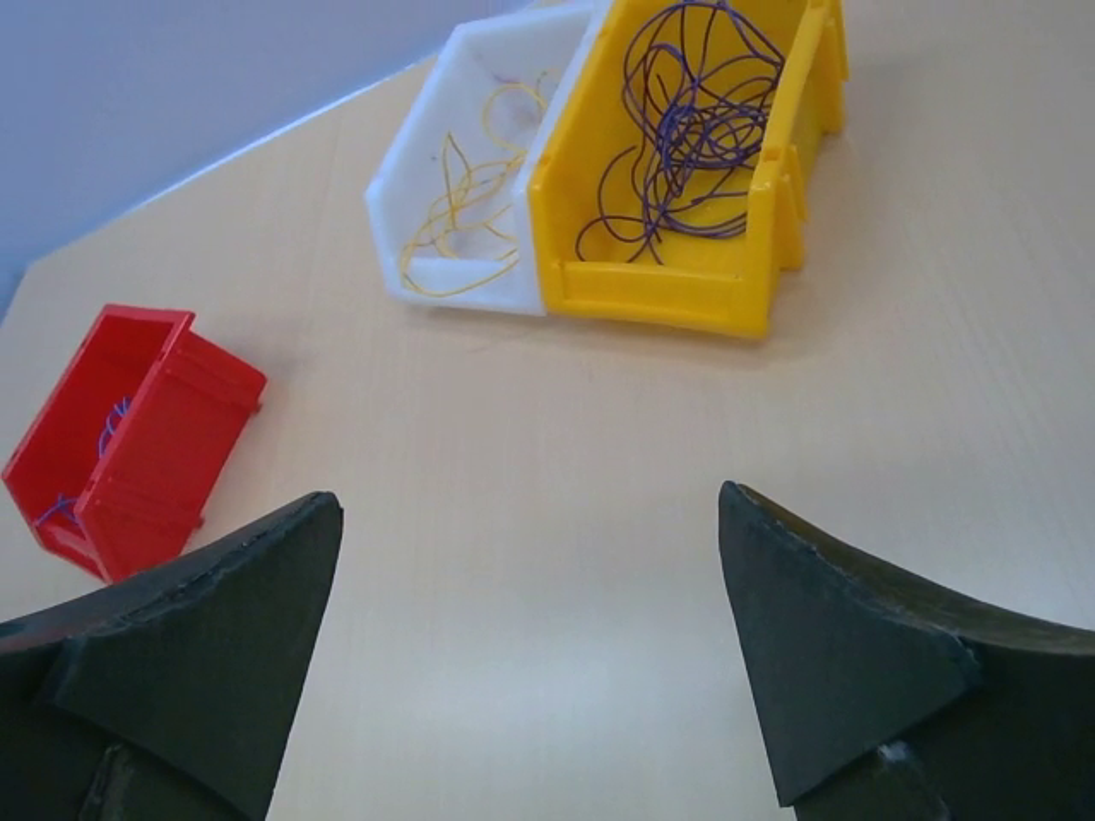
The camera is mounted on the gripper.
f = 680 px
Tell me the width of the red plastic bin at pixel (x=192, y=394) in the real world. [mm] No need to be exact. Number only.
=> 133
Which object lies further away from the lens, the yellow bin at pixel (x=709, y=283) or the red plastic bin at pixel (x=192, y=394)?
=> red plastic bin
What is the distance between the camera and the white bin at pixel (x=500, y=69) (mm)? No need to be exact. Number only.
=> 436
